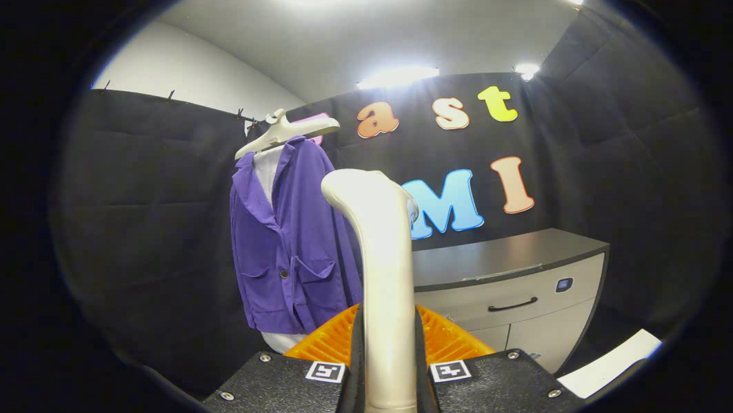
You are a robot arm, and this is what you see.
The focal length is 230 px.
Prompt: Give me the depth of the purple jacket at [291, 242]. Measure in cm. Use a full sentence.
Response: From the viewpoint of this photo, the purple jacket at [291, 242] is 50.8 centimeters away.

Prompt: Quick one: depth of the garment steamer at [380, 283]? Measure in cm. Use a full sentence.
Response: The camera is separated from the garment steamer at [380, 283] by 12.2 centimeters.

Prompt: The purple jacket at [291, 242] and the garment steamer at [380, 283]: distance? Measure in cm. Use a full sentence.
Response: A straight line from the purple jacket at [291, 242] to the garment steamer at [380, 283] would be 43.1 centimeters long.

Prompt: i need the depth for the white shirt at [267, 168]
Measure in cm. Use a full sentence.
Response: From where the picture was taken, the white shirt at [267, 168] is about 60.0 centimeters away.

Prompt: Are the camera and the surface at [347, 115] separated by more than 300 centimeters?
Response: no

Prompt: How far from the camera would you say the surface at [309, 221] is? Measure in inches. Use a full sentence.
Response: The z-distance from the camera to the surface at [309, 221] is 20.9 inches.

